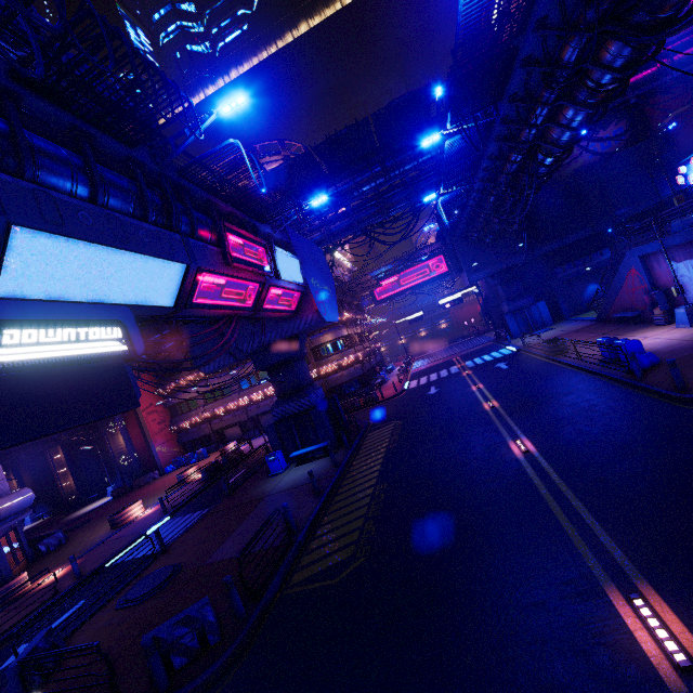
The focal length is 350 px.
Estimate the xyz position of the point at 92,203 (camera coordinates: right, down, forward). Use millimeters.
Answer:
(-5966, -3371, 8141)

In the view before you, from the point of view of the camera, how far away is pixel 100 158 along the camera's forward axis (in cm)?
919

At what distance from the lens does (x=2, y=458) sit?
31.5m

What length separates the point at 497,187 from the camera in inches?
862

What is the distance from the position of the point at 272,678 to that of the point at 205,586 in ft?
17.0

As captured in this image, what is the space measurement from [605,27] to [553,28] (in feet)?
4.49

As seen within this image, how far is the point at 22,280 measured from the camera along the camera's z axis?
6.50 meters

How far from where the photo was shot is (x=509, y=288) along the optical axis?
121 feet

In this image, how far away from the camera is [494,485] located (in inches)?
413

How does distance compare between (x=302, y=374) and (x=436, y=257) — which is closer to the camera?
(x=302, y=374)

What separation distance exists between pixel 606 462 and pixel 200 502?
2127 cm

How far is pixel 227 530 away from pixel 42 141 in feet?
47.1

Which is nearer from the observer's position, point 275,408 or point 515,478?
point 515,478

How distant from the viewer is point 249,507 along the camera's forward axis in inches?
654

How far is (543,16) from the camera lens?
32.7 feet

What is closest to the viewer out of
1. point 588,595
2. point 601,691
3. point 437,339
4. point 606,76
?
point 601,691

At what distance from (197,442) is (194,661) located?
123ft

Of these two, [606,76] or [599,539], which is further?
[606,76]

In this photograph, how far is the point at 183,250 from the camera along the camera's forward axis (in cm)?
1027

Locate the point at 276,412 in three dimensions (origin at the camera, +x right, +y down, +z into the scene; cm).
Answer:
(-447, 419, 2217)

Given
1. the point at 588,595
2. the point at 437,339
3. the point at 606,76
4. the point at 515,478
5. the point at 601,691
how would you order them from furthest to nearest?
the point at 437,339
the point at 606,76
the point at 515,478
the point at 588,595
the point at 601,691

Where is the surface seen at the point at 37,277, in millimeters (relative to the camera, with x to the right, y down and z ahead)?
(-5994, -1333, 6719)

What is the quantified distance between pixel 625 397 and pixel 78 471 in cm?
5164
